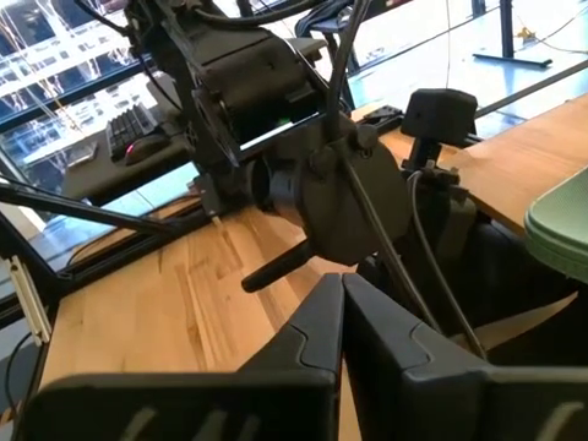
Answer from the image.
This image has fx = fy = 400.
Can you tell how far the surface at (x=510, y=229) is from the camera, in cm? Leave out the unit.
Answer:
27.8
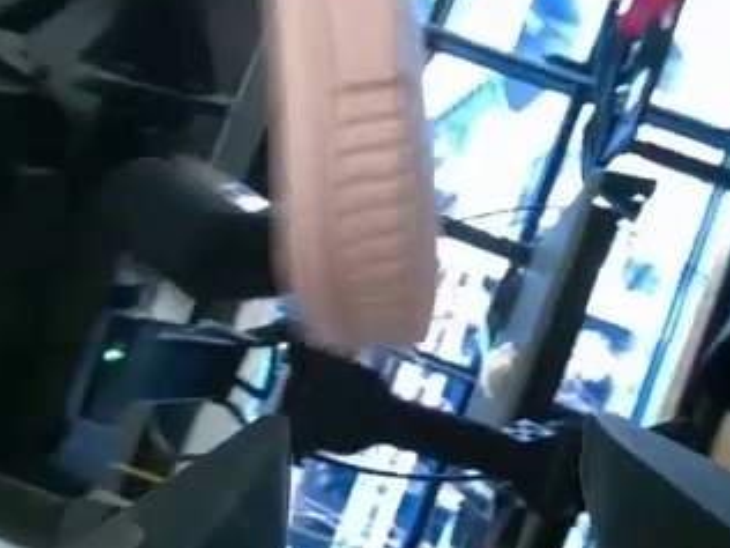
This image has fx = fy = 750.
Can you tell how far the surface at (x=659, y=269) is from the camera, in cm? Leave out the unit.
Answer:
338.3
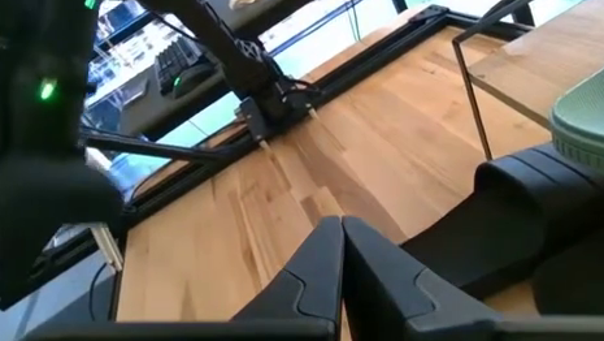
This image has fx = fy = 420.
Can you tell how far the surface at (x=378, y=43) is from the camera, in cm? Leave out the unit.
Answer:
81.0
